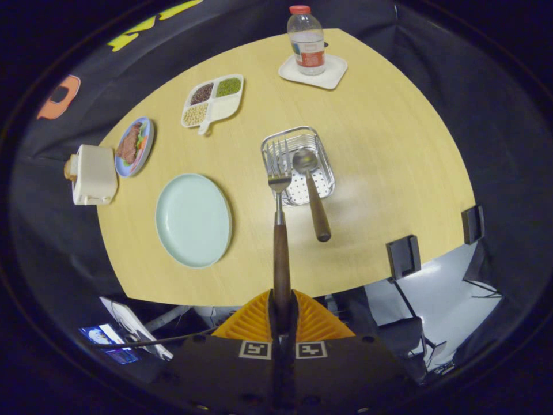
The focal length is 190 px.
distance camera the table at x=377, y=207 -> 270 millimeters
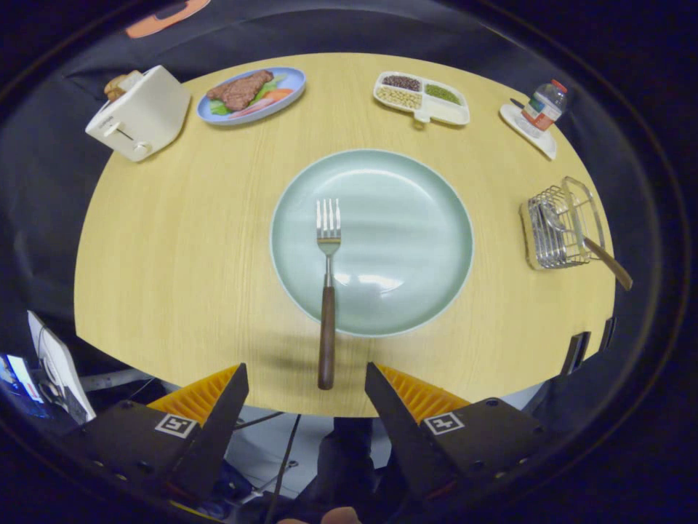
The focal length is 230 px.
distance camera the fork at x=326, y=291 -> 198 millimeters
